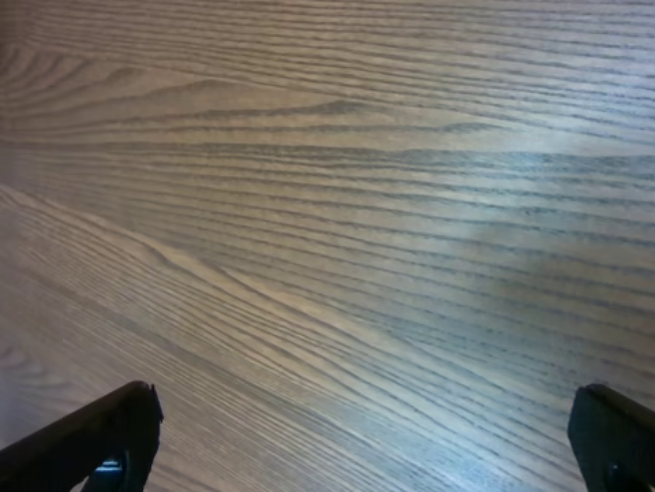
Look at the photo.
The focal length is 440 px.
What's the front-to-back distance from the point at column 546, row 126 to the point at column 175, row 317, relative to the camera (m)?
0.146

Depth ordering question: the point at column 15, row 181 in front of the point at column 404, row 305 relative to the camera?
No

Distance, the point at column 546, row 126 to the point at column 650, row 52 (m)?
0.048

